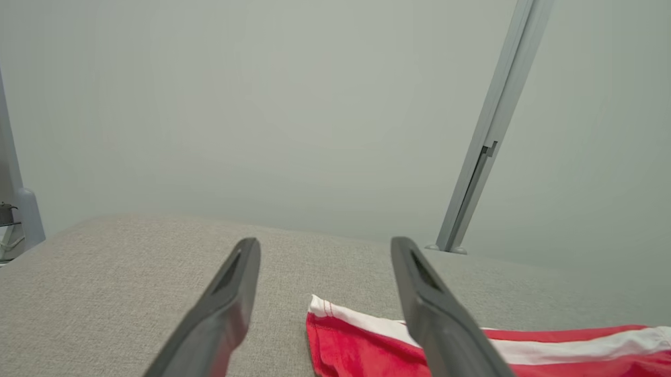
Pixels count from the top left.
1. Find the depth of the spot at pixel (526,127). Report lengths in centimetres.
72.5 centimetres.
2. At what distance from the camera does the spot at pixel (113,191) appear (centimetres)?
72.6 centimetres.
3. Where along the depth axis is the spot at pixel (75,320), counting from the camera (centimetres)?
25.7 centimetres.
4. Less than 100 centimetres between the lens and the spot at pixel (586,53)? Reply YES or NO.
YES.
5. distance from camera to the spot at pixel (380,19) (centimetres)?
64.3 centimetres.
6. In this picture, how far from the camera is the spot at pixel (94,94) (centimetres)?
65.6 centimetres.
